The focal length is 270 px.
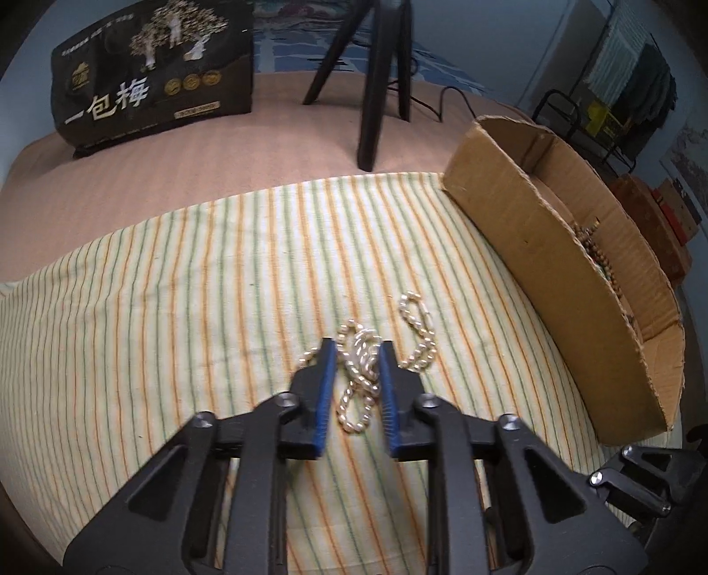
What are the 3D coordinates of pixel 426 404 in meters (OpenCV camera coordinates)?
(0.022, 0.038, 0.075)

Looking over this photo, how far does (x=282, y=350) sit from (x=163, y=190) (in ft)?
0.485

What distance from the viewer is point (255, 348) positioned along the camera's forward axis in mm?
115

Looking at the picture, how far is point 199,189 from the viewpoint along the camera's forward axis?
160 mm

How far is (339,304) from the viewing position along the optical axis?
0.134m

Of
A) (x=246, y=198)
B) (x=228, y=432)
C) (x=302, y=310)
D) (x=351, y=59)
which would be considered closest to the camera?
(x=228, y=432)

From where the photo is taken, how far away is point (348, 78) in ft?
0.995

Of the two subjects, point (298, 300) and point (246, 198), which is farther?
point (246, 198)

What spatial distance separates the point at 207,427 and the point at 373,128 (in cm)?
21.3

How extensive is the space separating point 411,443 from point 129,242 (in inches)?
7.09

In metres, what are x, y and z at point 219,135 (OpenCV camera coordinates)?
(-0.120, -0.128, 0.196)

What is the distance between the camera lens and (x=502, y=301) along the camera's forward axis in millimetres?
152

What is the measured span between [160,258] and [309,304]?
9.2 cm

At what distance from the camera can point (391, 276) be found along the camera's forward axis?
0.147m

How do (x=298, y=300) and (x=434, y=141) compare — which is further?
(x=434, y=141)

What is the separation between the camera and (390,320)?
134 mm

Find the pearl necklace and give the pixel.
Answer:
(367, 367)

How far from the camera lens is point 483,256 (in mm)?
168
